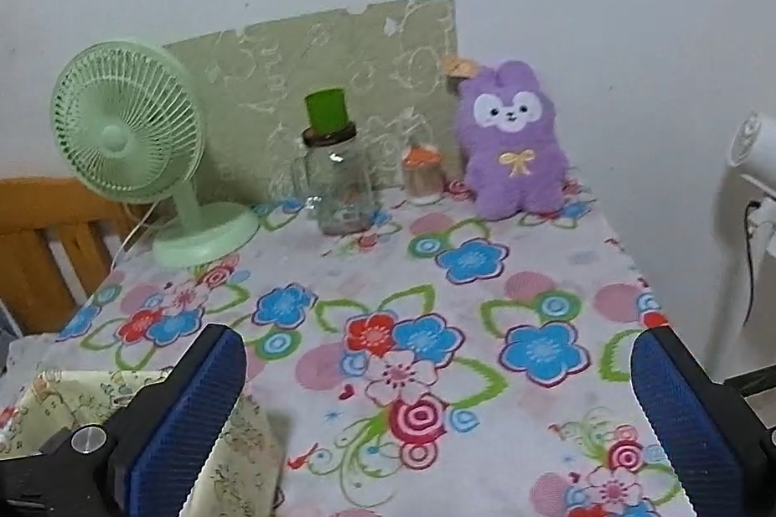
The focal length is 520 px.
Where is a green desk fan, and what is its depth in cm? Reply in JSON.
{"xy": [126, 112], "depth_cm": 52.2}
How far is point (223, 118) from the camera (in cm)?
76.7
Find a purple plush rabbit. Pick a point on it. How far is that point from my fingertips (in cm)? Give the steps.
Where the fingertips would meet: at (441, 332), depth ≈ 12.9 cm
Purple plush rabbit: at (504, 124), depth ≈ 67.2 cm
Forward = object depth - fingertip depth = 67.2 - 12.9 = 54.3 cm
Right of the fingertips ≈ 8.7 cm
Down from the fingertips ≈ -12.2 cm
Straight-line distance = √(forward² + right² + down²) = √(54.3² + 8.7² + (-12.2)²) = 56.3 cm
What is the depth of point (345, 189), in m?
0.67
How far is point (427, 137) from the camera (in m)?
0.79
